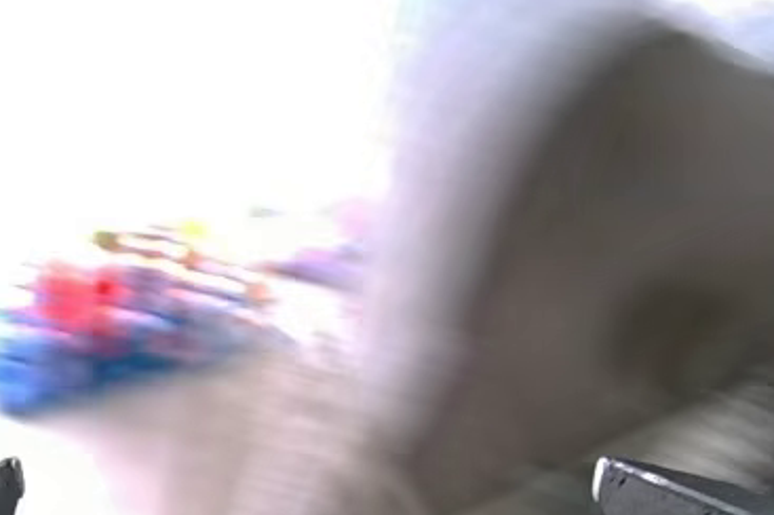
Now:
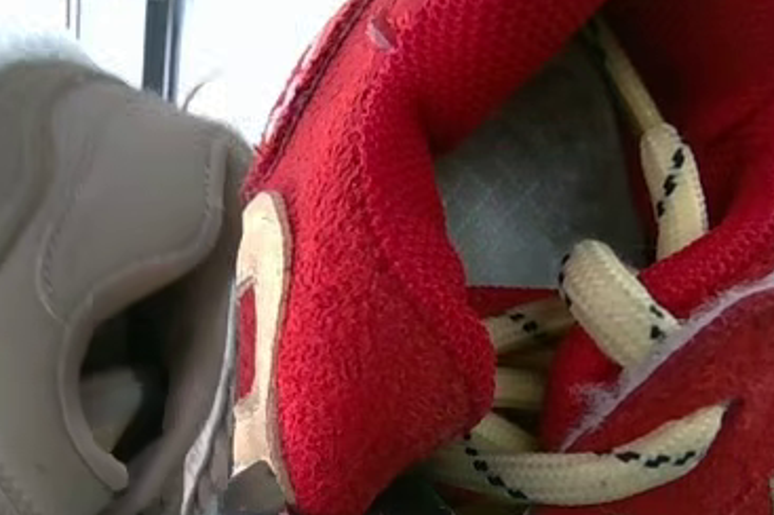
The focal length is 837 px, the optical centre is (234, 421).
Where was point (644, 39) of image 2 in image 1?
out of view
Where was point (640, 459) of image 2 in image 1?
out of view
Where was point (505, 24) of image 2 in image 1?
moved
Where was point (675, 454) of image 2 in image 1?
out of view
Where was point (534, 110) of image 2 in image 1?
out of view
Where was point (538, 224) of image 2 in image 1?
out of view
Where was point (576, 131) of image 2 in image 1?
out of view
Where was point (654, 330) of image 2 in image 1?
out of view
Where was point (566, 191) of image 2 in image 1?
out of view
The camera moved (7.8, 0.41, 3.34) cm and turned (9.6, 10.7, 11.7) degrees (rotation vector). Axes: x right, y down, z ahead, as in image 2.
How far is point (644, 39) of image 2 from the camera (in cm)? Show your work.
In image 1: out of view, so can't triangulate
Depth ≈ 8.6 cm
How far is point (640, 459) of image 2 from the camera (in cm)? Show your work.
In image 1: out of view, so can't triangulate
Depth ≈ 8.0 cm
